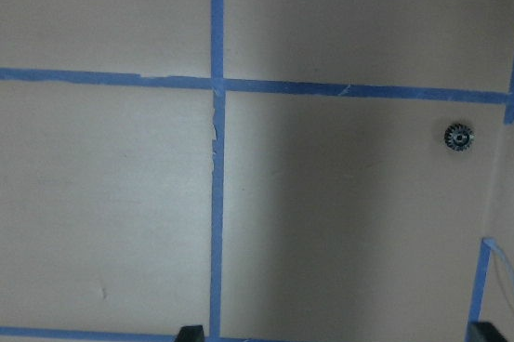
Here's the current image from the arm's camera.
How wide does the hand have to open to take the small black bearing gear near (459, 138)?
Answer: Somewhere near 2.3 centimeters.
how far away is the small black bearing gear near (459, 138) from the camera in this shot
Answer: 35.9 centimeters from the camera.
